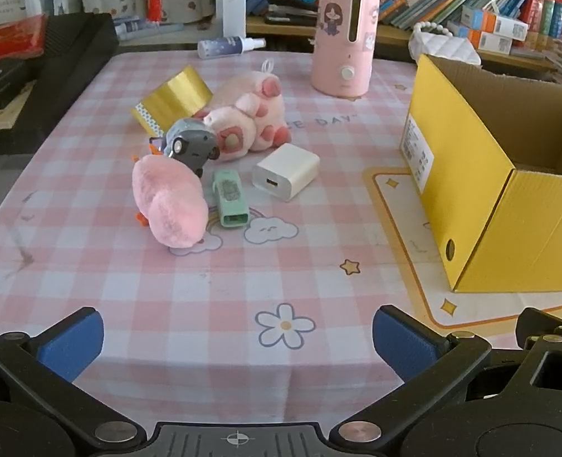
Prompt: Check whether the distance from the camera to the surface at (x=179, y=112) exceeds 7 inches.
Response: Yes

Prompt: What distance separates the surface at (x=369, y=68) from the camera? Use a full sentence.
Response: The photo places the surface at (x=369, y=68) at a depth of 21.6 inches.

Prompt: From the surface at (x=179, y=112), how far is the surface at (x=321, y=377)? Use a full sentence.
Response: The surface at (x=321, y=377) lies at a distance from the surface at (x=179, y=112) of about 11.0 inches.

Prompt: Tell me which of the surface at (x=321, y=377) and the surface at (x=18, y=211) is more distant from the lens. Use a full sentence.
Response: Comparing the surface at (x=18, y=211) and the surface at (x=321, y=377), the more distant object is the surface at (x=18, y=211).

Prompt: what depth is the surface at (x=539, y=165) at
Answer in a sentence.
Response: The camera's distance to the surface at (x=539, y=165) comes out to 18.5 inches.

